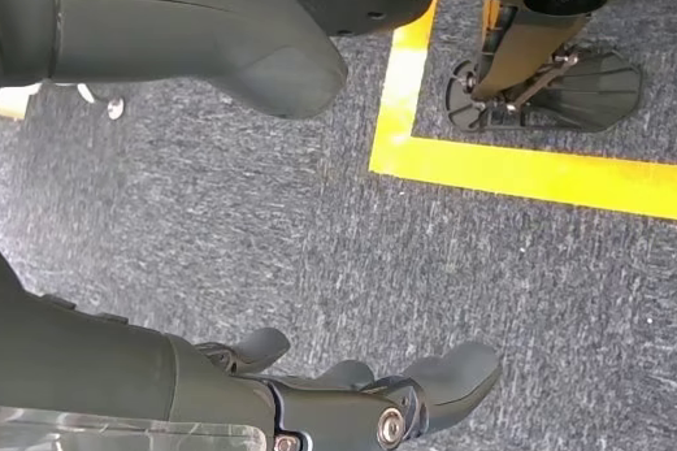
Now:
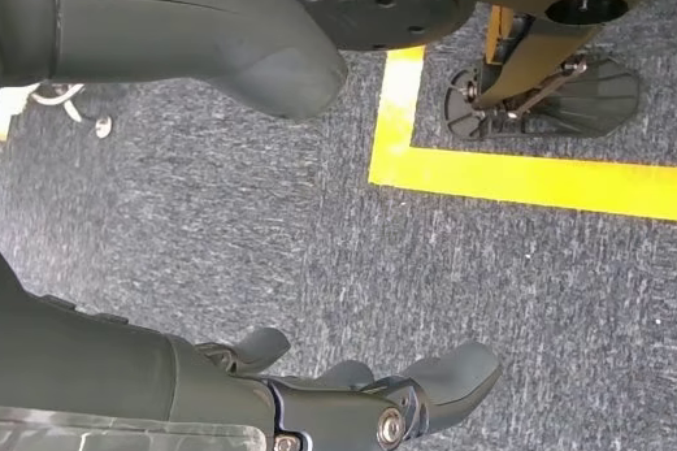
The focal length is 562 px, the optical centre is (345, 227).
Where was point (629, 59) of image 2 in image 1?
[633, 53]
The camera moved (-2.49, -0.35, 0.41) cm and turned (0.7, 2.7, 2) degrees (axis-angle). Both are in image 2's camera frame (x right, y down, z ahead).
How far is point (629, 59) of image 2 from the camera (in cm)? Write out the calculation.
Same point in image 1: (633, 53)
Lens distortion: small
With the camera's turn undone = (633, 53) rotated by (-0.7, -2.7, -2) degrees = (593, 55)
Disparity in x = 593 − 629 = -36 px
Pixels from centre = 593 − 345 = 248 px
Depth = (focal length × move right − pixels from centre × move ahead) / disparity = (562 × (-2.49) − 248 × 0.41) / (-36) = (-1399.38 − 101.68) / (-36) = -1501.06 / (-36) = 41.7 cm
